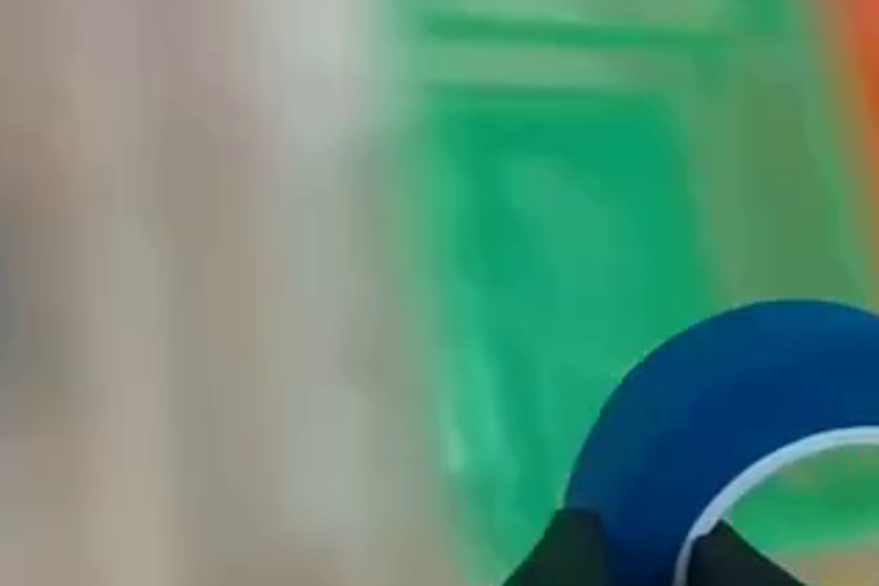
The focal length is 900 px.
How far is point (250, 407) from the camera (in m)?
0.22
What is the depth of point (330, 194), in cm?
23.9
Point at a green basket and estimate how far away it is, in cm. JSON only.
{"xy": [631, 200], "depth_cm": 26.9}
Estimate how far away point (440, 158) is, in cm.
25.1
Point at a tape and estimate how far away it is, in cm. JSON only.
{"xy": [791, 380], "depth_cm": 9.7}
